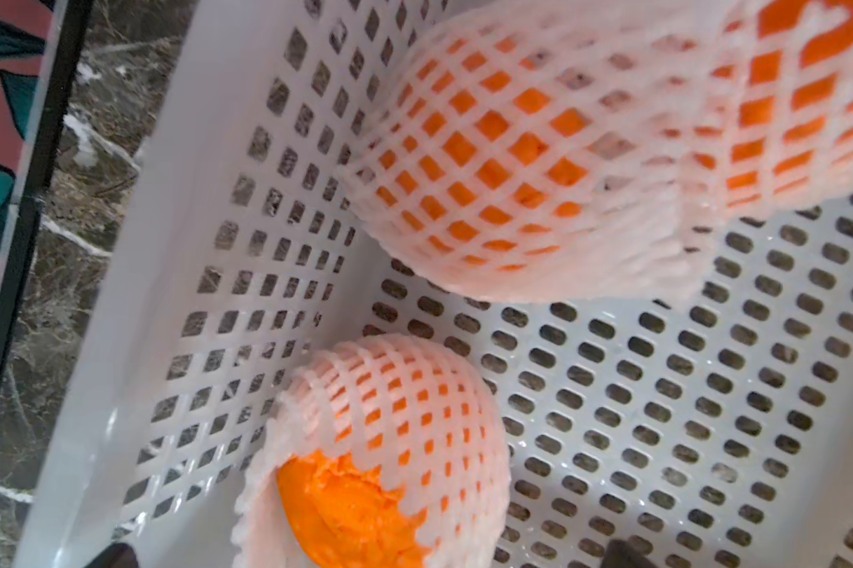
Prompt: The gripper tips — how far from the white basket at 802,430, in centimeters? Leave out the unit.
Response: 19

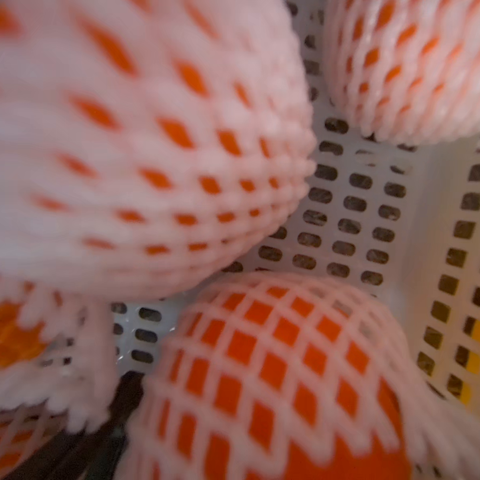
Prompt: The gripper tips — how far from the white basket at 389,225, in centimeters? Leave out the unit.
Response: 8

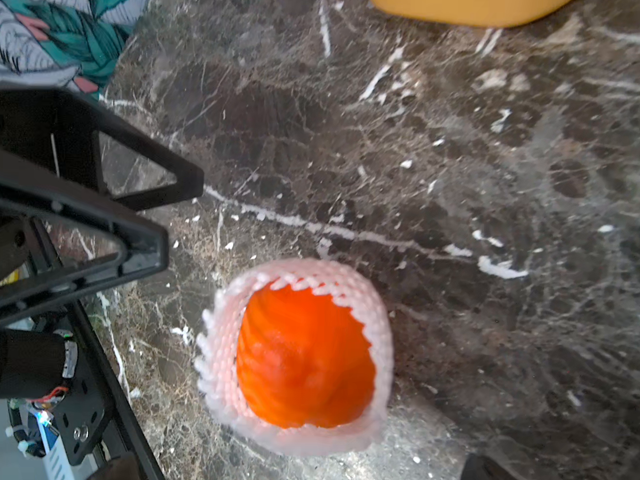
Prompt: The gripper tips — how far from the orange at 306,370, in centimeters? Leave out the unit.
Response: 5

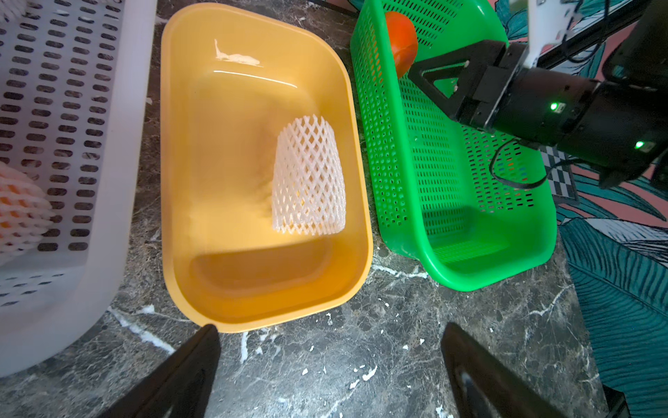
Prompt: The gripper tips — how far from the yellow tub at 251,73, in centimeters? Leave out the unit.
Response: 26

